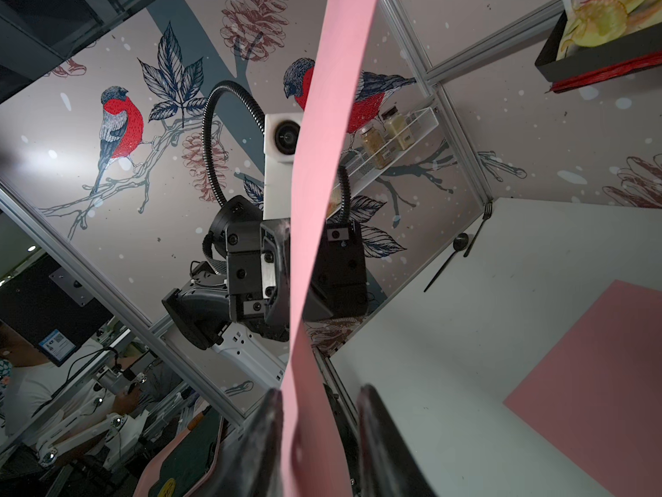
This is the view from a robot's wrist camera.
- How far is the paper seen at [314, 465] from the fingertips, broken down into sideways, up-down and forward-back?
- Left by 0.1 centimeters, down by 0.6 centimeters, back by 1.5 centimeters.
